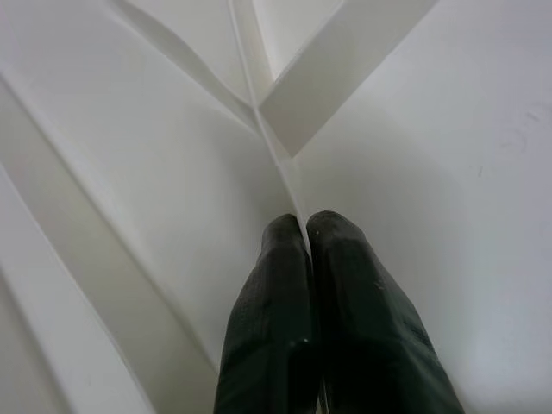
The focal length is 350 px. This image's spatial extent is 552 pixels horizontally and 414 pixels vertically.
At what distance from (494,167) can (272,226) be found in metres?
0.066

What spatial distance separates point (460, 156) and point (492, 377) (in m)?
0.060

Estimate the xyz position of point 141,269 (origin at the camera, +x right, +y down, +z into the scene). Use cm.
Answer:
(-5.0, 2.3, 12.6)

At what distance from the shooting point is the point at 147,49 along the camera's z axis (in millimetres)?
145

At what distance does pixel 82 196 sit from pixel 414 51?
0.136 m

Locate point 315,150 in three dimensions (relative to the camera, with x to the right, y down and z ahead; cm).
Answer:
(1.2, -1.9, 11.7)

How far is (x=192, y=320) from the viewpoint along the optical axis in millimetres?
116

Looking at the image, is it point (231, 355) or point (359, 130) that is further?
point (359, 130)

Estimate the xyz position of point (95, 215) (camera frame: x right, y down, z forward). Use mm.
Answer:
(-73, 4, 138)

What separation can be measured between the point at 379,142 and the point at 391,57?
0.029 metres

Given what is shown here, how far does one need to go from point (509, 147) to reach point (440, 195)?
23 mm

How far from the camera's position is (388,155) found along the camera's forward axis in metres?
0.110

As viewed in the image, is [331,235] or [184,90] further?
[184,90]

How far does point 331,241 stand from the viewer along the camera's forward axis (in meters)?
0.072

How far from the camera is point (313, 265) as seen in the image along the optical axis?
2.91 inches

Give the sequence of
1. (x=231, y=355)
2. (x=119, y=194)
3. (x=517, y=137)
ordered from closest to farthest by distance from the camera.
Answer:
(x=231, y=355) < (x=517, y=137) < (x=119, y=194)

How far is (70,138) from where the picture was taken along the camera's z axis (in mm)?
151

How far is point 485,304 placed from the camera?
0.297ft

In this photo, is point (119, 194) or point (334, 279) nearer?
point (334, 279)

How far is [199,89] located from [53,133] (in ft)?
0.252

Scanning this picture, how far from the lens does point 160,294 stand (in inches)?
4.80

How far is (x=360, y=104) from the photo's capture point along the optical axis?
11.5 centimetres

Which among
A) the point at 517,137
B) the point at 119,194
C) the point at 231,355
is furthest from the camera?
the point at 119,194
